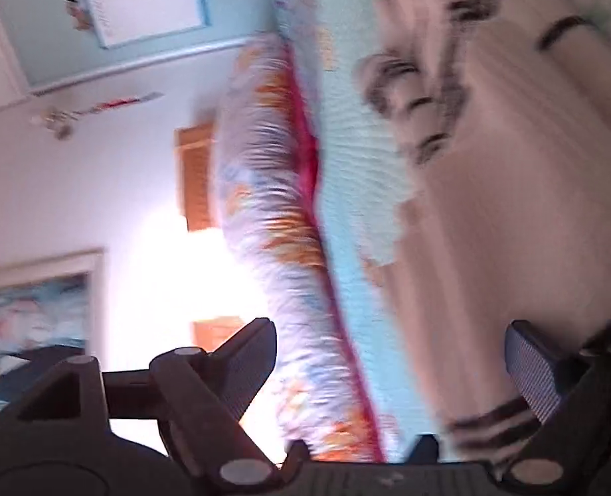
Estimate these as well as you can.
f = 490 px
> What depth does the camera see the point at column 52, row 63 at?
2.381 metres
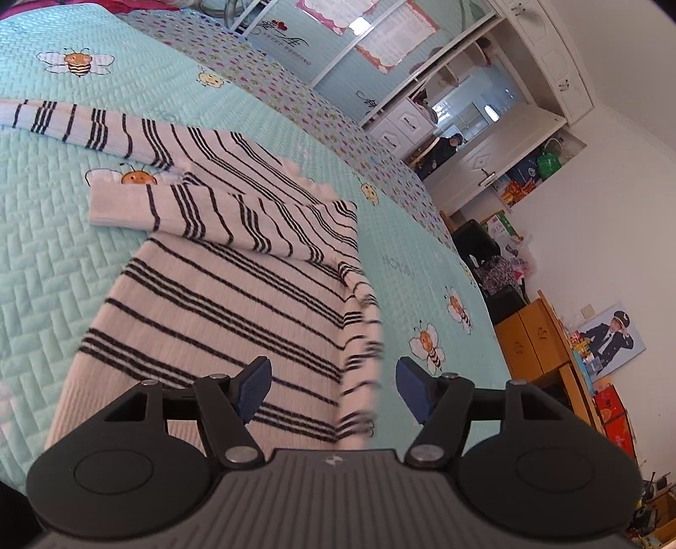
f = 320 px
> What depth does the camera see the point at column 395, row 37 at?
1.752 metres
